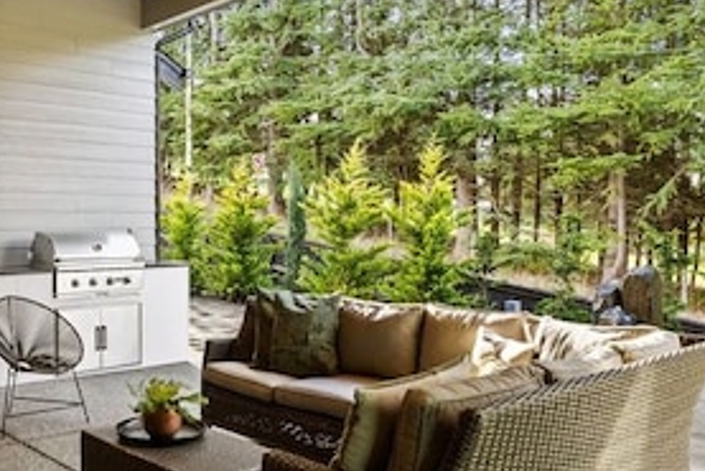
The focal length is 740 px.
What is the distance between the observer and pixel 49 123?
608 cm

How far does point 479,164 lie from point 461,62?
4.58 feet

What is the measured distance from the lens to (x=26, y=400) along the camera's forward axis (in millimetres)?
4764

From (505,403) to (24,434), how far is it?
10.7ft

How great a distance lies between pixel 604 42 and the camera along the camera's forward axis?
29.9 feet

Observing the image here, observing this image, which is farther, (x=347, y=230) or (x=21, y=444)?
(x=347, y=230)

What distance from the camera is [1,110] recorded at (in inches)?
228

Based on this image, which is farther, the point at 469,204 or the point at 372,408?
the point at 469,204

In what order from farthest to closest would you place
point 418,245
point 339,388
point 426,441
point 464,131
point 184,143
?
point 184,143
point 464,131
point 418,245
point 339,388
point 426,441

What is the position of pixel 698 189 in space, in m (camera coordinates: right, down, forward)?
(3.66, -0.49, 8.84)

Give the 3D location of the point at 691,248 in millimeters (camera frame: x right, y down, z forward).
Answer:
(3619, 144, 8926)

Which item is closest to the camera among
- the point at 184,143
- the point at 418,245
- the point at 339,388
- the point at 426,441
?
the point at 426,441

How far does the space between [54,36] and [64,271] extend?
6.99ft

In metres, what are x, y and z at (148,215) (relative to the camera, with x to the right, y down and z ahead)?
(-1.96, -0.20, 6.84)

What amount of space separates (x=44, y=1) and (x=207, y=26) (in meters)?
7.69

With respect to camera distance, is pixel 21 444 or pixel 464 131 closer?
pixel 21 444

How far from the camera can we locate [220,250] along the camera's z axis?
10.6 m

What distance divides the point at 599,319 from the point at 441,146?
383cm

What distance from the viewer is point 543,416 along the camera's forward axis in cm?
194

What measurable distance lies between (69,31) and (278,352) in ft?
12.5

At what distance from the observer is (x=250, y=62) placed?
12611 millimetres

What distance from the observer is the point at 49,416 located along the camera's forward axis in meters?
4.44

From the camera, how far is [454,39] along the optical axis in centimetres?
1023
